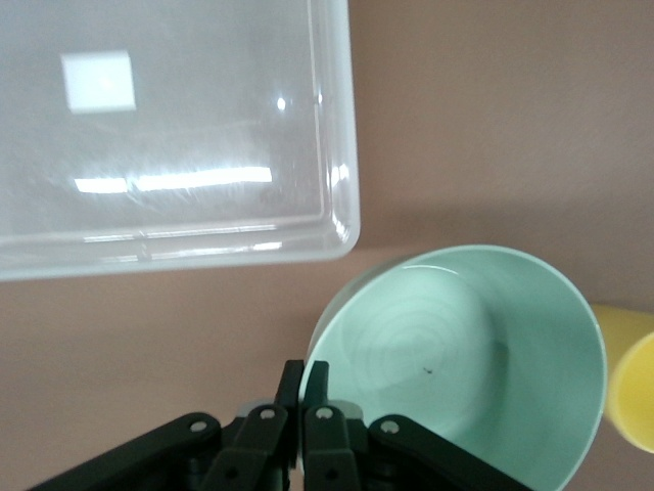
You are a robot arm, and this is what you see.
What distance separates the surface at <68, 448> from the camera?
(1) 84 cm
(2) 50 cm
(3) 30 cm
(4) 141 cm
(3) 30 cm
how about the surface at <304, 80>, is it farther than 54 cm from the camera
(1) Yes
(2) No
(2) No
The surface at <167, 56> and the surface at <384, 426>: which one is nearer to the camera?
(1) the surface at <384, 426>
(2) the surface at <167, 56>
(1) the surface at <384, 426>
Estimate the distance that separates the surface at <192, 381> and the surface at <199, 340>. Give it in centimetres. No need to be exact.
3 cm
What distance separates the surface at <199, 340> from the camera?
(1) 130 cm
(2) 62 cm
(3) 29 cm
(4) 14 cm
(3) 29 cm
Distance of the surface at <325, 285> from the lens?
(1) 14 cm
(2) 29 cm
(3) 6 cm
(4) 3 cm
(2) 29 cm
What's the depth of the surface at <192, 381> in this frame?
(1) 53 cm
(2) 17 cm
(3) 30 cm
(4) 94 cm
(3) 30 cm
